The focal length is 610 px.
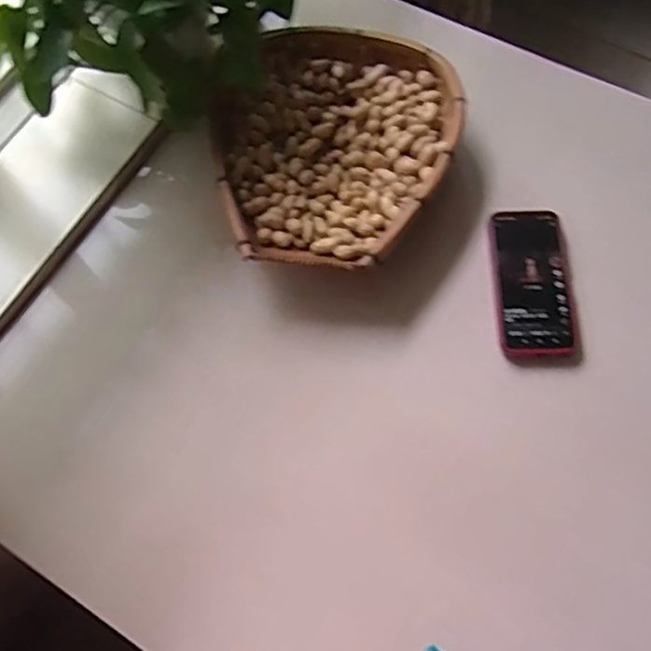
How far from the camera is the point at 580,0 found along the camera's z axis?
1775mm

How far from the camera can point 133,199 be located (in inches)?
39.47

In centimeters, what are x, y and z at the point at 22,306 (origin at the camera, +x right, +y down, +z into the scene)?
(-34.0, -2.1, 68.4)

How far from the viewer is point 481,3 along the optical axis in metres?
1.243

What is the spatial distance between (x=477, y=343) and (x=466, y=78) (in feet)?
1.571

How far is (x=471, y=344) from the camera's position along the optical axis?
641 mm

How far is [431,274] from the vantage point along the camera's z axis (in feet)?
2.195

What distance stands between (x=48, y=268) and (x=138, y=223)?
35.3 centimetres

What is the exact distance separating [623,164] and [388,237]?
52.9 cm

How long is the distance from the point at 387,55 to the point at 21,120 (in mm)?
457

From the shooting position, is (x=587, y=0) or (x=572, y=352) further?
(x=587, y=0)

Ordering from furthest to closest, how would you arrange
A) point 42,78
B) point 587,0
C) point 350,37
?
point 587,0, point 350,37, point 42,78

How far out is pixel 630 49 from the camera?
1.796 m

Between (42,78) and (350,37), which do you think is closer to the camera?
(42,78)

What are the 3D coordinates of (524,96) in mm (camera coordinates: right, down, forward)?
(300, -345, 919)

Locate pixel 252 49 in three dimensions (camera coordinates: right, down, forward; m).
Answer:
(-0.075, -0.282, 0.624)

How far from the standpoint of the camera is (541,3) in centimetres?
183.6

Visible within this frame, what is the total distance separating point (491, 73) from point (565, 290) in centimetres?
43.1

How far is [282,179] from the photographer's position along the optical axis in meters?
0.679

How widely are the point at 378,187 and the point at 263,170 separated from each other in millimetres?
129

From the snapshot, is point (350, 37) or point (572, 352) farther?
point (350, 37)

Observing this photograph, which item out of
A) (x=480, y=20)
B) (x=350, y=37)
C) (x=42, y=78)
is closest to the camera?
(x=42, y=78)

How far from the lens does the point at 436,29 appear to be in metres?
0.875
